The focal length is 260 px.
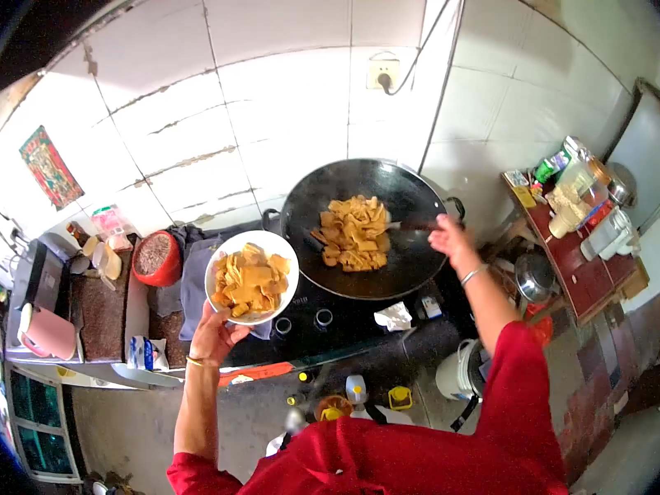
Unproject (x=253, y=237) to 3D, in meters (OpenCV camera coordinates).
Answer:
(-0.157, -0.021, 0.513)

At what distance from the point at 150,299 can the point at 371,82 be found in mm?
1028

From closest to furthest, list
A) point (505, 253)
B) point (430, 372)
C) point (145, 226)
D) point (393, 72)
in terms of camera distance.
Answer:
1. point (393, 72)
2. point (145, 226)
3. point (430, 372)
4. point (505, 253)

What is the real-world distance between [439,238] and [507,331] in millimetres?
271

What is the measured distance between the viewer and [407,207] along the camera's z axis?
706mm

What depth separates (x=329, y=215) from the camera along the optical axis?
729mm

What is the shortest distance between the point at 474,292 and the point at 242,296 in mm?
409

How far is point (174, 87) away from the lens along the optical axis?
439 millimetres

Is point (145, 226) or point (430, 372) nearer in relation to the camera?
point (145, 226)

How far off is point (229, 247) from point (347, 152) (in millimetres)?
503

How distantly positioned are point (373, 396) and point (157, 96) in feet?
4.789

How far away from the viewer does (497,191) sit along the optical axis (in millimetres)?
1045

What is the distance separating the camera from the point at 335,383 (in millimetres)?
1138

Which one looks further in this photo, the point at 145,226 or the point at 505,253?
the point at 505,253

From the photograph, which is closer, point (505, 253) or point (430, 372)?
point (430, 372)

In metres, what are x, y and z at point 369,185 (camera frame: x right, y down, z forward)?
(0.117, -0.183, 0.735)

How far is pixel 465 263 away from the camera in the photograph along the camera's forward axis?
0.419 m

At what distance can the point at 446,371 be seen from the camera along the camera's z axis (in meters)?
1.103

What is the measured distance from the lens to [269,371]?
111.9cm

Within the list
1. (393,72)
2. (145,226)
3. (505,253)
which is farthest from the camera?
(505,253)

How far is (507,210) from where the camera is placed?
111.4 centimetres

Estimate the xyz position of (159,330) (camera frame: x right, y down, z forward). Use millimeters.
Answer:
(-618, 300, 742)

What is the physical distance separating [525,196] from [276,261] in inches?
36.29
